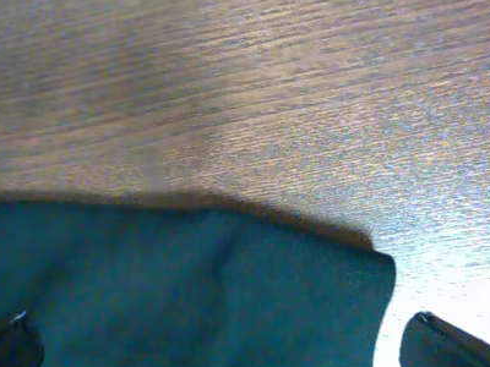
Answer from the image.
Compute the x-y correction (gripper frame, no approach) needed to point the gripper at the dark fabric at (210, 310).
left 0.2in; down 2.3in
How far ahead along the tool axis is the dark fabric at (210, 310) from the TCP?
3.0in
